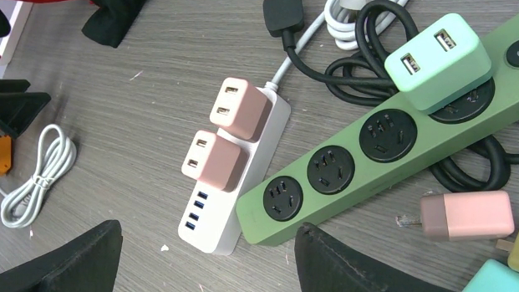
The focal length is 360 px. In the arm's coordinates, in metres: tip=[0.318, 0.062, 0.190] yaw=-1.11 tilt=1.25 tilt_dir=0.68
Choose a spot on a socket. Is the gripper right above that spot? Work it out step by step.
Socket: pixel (331, 167)
Where the gripper would land: (328, 263)
Offset right in the picture ≈ 0.022 m
Offset up in the picture ≈ 0.062 m
Picture right, in the arm's axes = (cos(yaw), sin(yaw)) = (cos(-1.11), sin(-1.11)) = (0.445, -0.896)
Picture up, in the arm's axes = (-sin(yaw), cos(yaw)) = (0.896, 0.445)
Move = offset right * picture right + offset up * picture up = 0.022 * (0.445, -0.896) + 0.062 * (0.896, 0.445) = (0.065, 0.008) m
Goal = tip + move = (0.318, 0.062) + (0.065, 0.008) = (0.383, 0.070) m
Distance to move = sqrt(0.065^2 + 0.008^2) = 0.065 m
Lined up (within 0.02 m)? 0.065 >= 0.02, so no
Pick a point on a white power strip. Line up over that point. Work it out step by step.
White power strip: pixel (211, 233)
Where the gripper would land: (328, 263)
Offset right in the picture ≈ -0.094 m
Offset up in the picture ≈ 0.029 m
Picture right, in the arm's axes = (cos(yaw), sin(yaw)) = (cos(-1.11), sin(-1.11)) = (0.445, -0.896)
Picture up, in the arm's axes = (-sin(yaw), cos(yaw)) = (0.896, 0.445)
Move = offset right * picture right + offset up * picture up = -0.094 * (0.445, -0.896) + 0.029 * (0.896, 0.445) = (-0.016, 0.097) m
Goal = tip + move = (0.318, 0.062) + (-0.016, 0.097) = (0.302, 0.159) m
Distance to move = sqrt((-0.016)^2 + 0.097^2) = 0.098 m
Already lined up (within 0.02 m)? 0.098 >= 0.02, so no
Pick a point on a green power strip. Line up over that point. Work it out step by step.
Green power strip: pixel (284, 202)
Where the gripper would land: (328, 263)
Offset right in the picture ≈ -0.018 m
Offset up in the picture ≈ 0.044 m
Picture right, in the arm's axes = (cos(yaw), sin(yaw)) = (cos(-1.11), sin(-1.11)) = (0.445, -0.896)
Picture up, in the arm's axes = (-sin(yaw), cos(yaw)) = (0.896, 0.445)
Move = offset right * picture right + offset up * picture up = -0.018 * (0.445, -0.896) + 0.044 * (0.896, 0.445) = (0.031, 0.036) m
Goal = tip + move = (0.318, 0.062) + (0.031, 0.036) = (0.349, 0.098) m
Distance to move = sqrt(0.031^2 + 0.036^2) = 0.048 m
Already lined up (within 0.02 m)? 0.048 >= 0.02, so no
